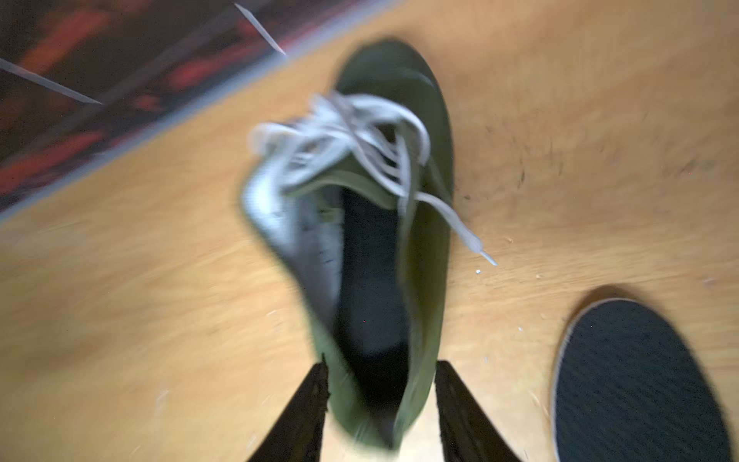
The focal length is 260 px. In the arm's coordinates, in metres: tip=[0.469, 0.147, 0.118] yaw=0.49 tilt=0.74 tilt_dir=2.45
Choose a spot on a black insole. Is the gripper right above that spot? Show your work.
Black insole: at (635, 384)
Spot straight below the gripper: (418, 333)
Offset right in the image ≈ 0.123 m
Offset up in the image ≈ -0.019 m
Image right, in the arm's axes = (cos(yaw), sin(yaw)) = (cos(0.49), sin(0.49)) = (0.882, 0.471)
Image up, in the arm's axes = (-sin(yaw), cos(yaw)) = (-0.471, 0.882)
Move = offset right × image right + offset up × image up = 0.123 × (0.882, 0.471) + (-0.019) × (-0.471, 0.882) = (0.117, 0.041) m
Goal = tip + move = (0.469, 0.147) + (0.117, 0.041) = (0.586, 0.188) m
Distance to move = √(0.117² + 0.041²) = 0.124 m
Lined up (within 0.02 m)? 0.124 ≥ 0.02, so no
